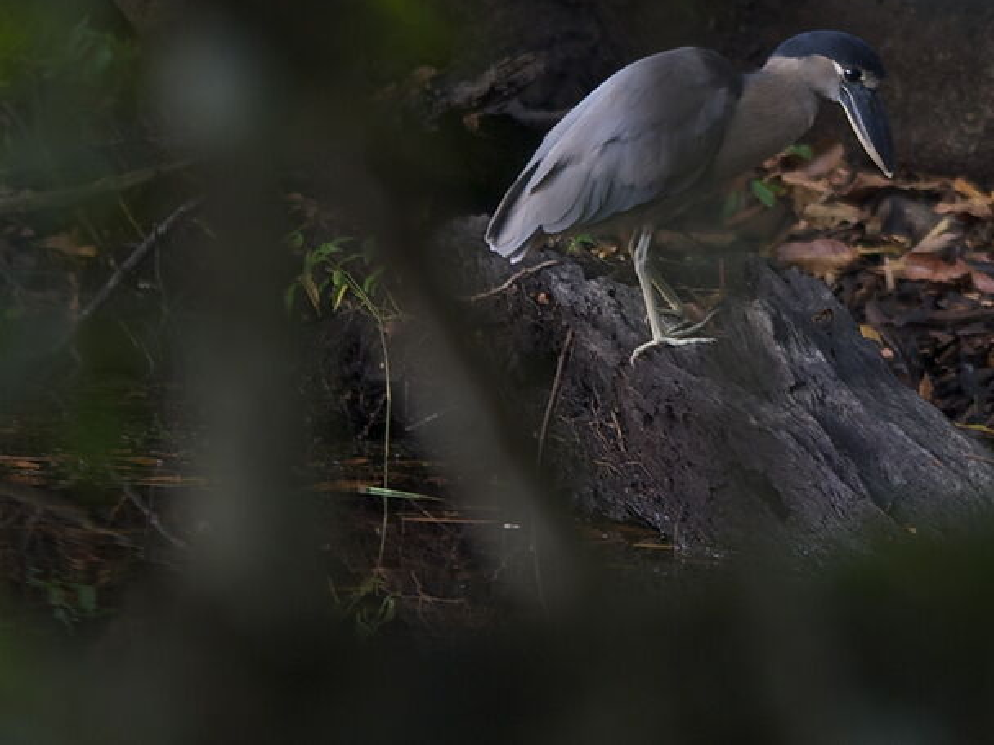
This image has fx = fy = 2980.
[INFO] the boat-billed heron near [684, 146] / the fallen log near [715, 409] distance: 40 centimetres
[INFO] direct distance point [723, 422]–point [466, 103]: 56 centimetres
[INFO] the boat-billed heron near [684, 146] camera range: 304 centimetres
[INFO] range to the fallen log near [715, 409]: 272 centimetres
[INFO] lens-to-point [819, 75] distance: 314 centimetres
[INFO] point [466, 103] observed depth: 311 centimetres
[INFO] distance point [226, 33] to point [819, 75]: 178 centimetres
